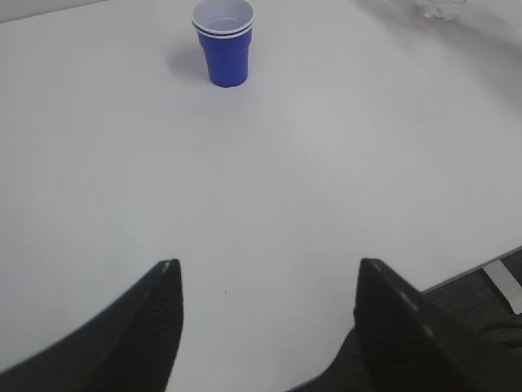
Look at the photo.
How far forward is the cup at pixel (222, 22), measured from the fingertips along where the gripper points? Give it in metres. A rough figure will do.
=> 0.41
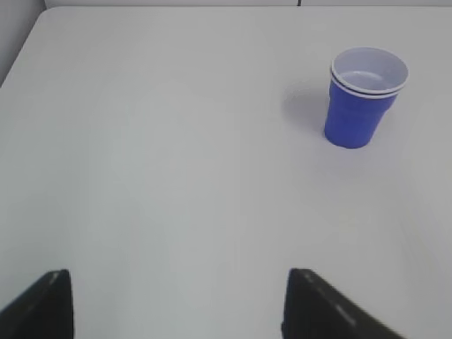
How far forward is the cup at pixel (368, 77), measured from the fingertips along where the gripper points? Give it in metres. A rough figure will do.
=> 0.36
